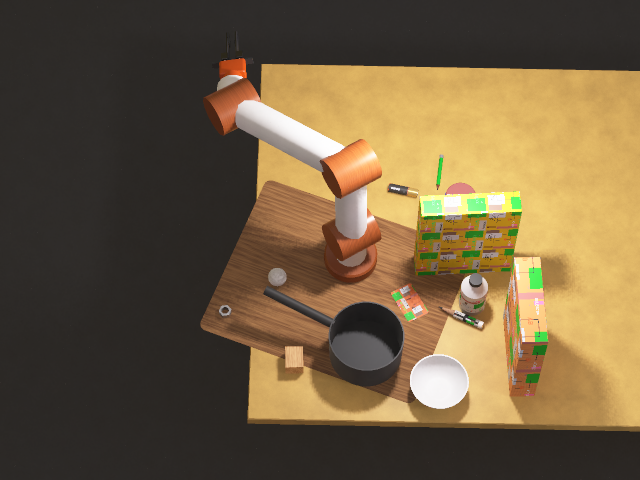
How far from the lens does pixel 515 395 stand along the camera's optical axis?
14.544ft

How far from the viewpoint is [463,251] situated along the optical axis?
14.696 feet

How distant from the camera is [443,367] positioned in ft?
14.615

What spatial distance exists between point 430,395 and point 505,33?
63.66 inches

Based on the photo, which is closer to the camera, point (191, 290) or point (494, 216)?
point (494, 216)

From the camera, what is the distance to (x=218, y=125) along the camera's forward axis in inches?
171.59

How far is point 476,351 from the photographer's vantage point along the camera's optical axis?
4.490 metres

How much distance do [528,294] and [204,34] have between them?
5.965 feet

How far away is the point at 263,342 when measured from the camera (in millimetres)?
4498

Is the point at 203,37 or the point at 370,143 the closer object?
the point at 370,143

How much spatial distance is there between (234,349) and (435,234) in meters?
1.027

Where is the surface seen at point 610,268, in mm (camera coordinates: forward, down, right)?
(4588, 66, 676)

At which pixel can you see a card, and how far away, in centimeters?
(409, 302), 454.5 centimeters

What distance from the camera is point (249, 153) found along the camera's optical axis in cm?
552.6

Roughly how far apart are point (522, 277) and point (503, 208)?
17.3 centimetres

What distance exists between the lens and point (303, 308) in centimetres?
441.9

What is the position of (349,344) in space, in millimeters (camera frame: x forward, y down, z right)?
(4492, 238, 67)

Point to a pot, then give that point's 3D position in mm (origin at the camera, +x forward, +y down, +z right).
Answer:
(357,339), at (4498, 227, 86)
